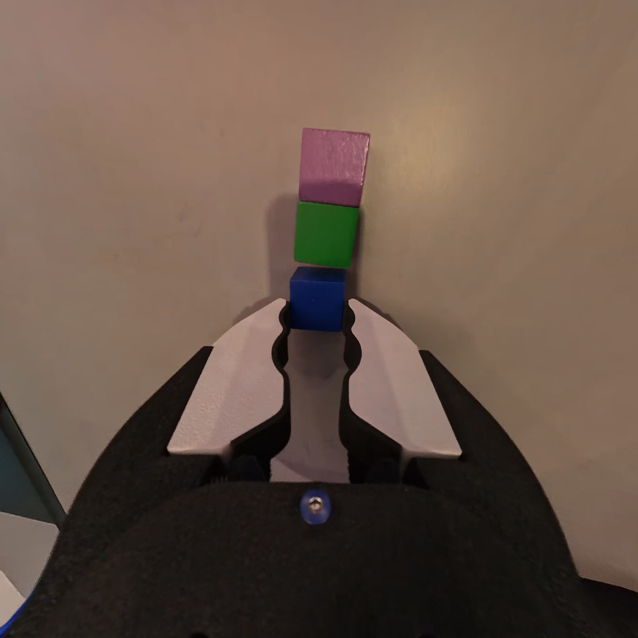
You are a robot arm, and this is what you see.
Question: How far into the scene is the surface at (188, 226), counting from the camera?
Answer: 5.7 inches.

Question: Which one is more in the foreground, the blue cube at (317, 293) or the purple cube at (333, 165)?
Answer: The purple cube.

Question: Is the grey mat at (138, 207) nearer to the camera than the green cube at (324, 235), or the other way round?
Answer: The green cube.

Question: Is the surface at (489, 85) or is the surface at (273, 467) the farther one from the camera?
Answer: The surface at (273, 467).

